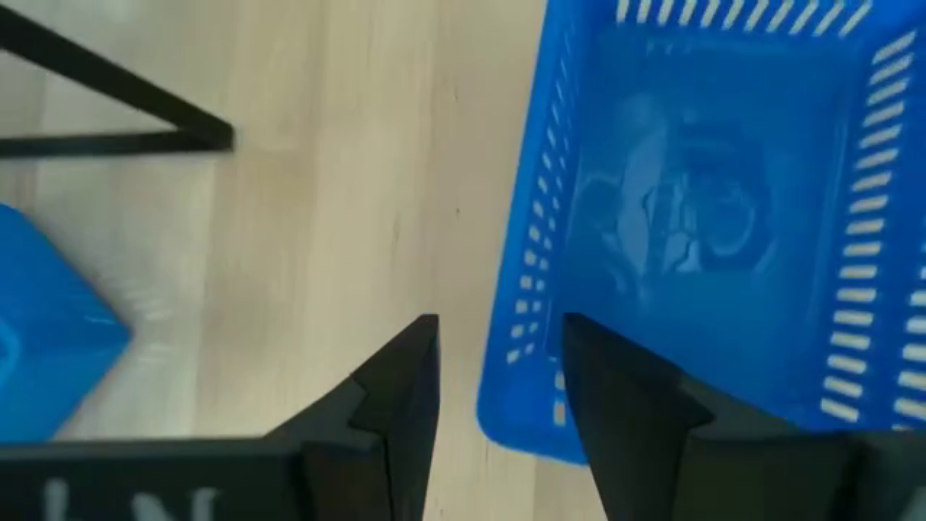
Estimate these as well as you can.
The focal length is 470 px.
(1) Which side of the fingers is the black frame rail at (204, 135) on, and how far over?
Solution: Something like 0.112 metres to the left.
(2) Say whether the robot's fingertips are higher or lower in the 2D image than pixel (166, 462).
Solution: The robot's fingertips are higher in the 2D image.
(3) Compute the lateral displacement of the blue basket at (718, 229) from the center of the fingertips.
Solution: That's 0.079 metres to the right.
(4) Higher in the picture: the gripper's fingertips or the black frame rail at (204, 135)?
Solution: The black frame rail at (204, 135) is higher in the picture.
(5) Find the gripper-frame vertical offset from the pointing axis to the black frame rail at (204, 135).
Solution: 0.037 metres up relative to the gripper axis.
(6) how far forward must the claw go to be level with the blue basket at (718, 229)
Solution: That'd be 0.060 metres.
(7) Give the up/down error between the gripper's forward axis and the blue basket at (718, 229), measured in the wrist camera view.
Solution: You need 0.008 metres up.
